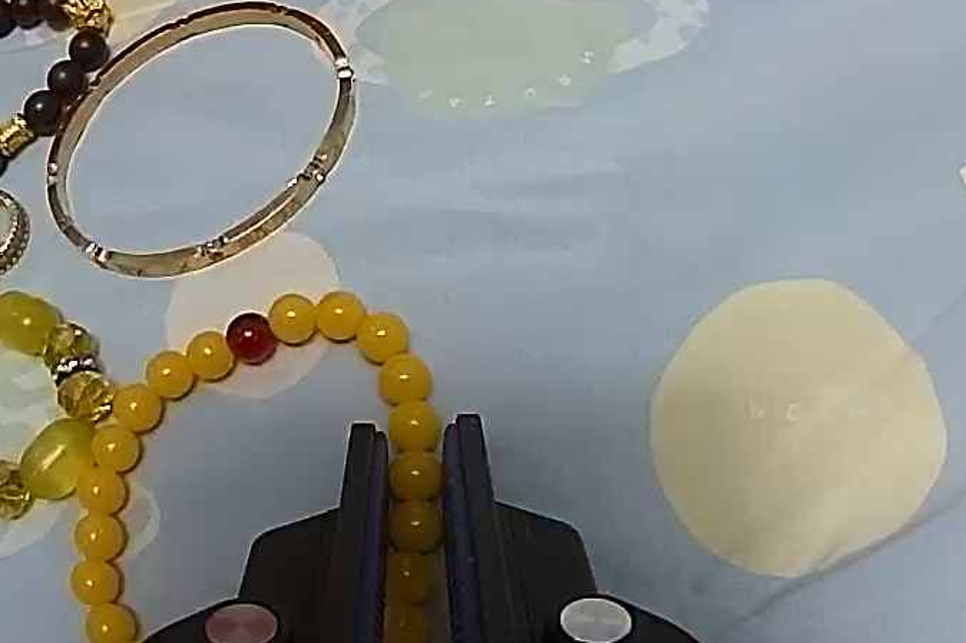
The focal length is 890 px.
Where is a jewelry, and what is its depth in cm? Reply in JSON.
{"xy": [161, 264], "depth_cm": 14.9}
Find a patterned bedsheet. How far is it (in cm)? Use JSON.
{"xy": [949, 155], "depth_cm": 13.7}
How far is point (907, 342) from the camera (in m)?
0.12
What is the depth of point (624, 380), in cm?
12.8
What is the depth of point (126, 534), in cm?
12.7
